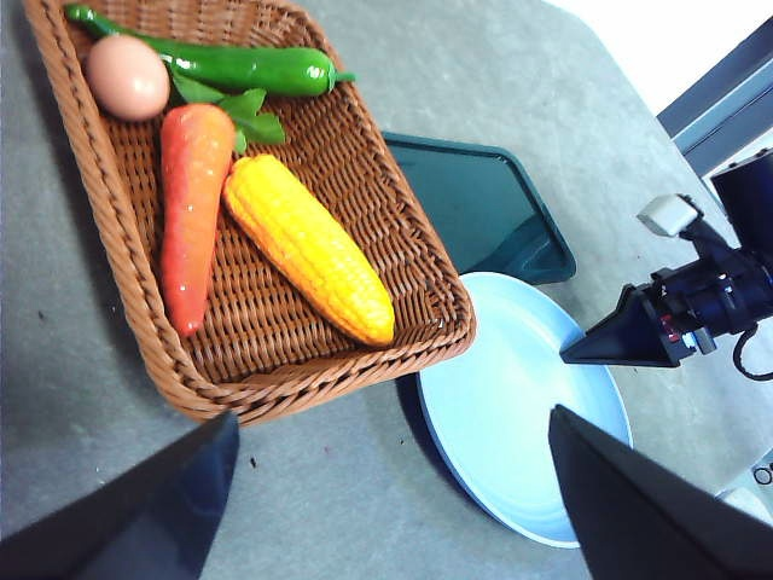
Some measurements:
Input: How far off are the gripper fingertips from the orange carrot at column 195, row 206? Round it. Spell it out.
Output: Nine inches
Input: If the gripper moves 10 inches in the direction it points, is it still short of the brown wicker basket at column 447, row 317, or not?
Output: Nope
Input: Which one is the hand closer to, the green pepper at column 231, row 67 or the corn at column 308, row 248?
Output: The corn
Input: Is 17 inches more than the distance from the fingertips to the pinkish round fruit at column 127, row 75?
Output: Yep
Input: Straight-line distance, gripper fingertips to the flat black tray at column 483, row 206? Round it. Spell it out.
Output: Seventeen inches
